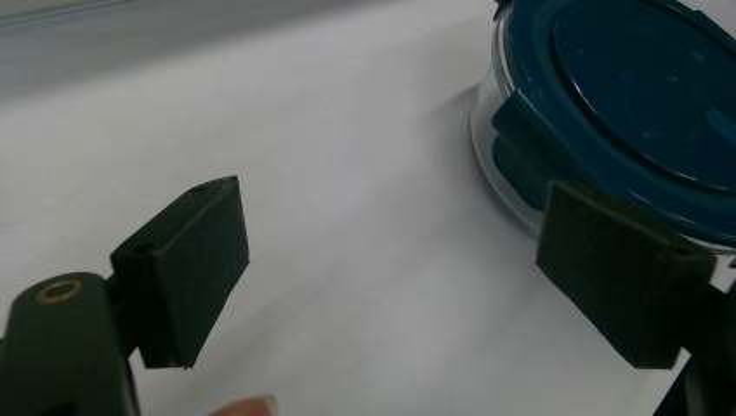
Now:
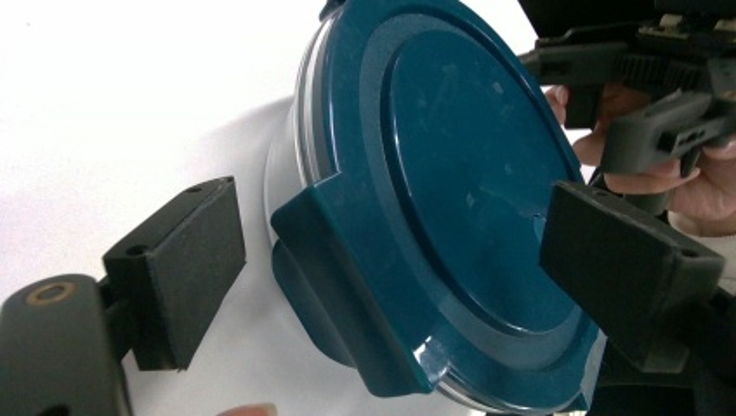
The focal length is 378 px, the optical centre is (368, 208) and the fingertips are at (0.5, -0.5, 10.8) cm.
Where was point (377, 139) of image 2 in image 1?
[549, 64]
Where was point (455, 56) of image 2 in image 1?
[605, 10]
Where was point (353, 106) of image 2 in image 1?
[531, 50]
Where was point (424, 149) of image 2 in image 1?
[584, 63]
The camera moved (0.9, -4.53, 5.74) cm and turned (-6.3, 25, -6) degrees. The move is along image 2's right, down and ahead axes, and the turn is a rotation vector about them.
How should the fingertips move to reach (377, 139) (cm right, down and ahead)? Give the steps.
In image 1: (549, 64)
Lens distortion: small
Corrected for the turn = (549, 64) rotated by (6.3, -25, 6) degrees = (390, 43)
Disparity in y = 43 - 139 = -96 px
Pixels from centre = 43 - 208 = -165 px
Depth = (focal length · move down - pixels from centre · move ahead) / disparity = (378 · (-4.53) - (-165) · 5.74) / (-96) = (-1712.34 - (-947.1)) / (-96) = -765.24 / (-96) = 8.0 cm
Right of the camera = (x - centre x) · depth / focal length = (377 - 368) · 8.0 / 378 = 0.2 cm
Down from the camera = (y - centre y) · depth / focal length = (139 - 208) · 8.0 / 378 = -1.5 cm
From the fingertips = (right, down, depth) - fingertips = (0.2, -1.5, 8.0) - (0.5, -0.5, 10.8) = (-0.3, -1.0, -2.8) cm
If I closed now, would that point be between the fingertips? maybe
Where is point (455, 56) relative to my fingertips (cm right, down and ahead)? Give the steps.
In image 1: (605, 10)
Lens distortion: small
Corrected for the turn = (605, 10) rotated by (6.3, -25, 6) degrees = (440, 7)
Disparity in y = 7 - 56 = -49 px
Pixels from centre = 7 - 208 = -201 px
Depth = (focal length · move down - pixels from centre · move ahead) / disparity = (378 · (-4.53) - (-201) · 5.74) / (-49) = (-1712.34 - (-1153.74)) / (-49) = -558.6 / (-49) = 11.4 cm
Right of the camera = (x - centre x) · depth / focal length = (455 - 368) · 11.4 / 378 = 2.6 cm
Down from the camera = (y - centre y) · depth / focal length = (56 - 208) · 11.4 / 378 = -4.6 cm
From the fingertips = (right, down, depth) - fingertips = (2.6, -4.6, 11.4) - (0.5, -0.5, 10.8) = (2.1, -4.1, 0.6) cm
If I closed now, would that point be between the fingertips? no
